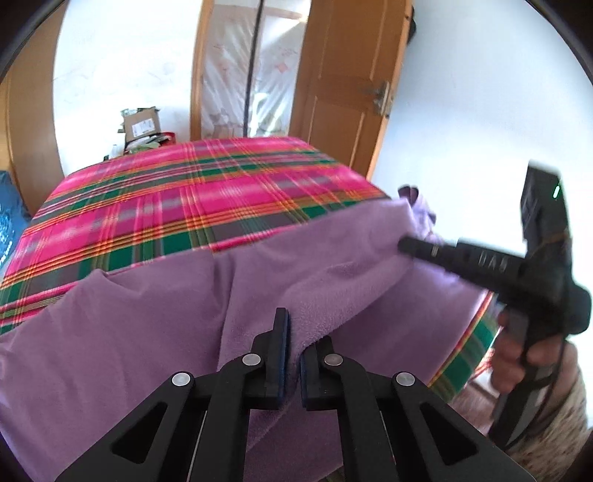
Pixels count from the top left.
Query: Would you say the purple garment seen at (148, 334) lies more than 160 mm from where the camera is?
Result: No
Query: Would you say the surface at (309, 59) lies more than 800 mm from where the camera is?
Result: Yes
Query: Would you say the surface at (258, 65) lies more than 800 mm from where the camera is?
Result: Yes
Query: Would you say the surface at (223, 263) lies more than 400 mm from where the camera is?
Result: No
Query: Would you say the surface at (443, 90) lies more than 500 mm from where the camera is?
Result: Yes
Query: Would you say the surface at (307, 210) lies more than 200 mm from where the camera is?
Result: Yes
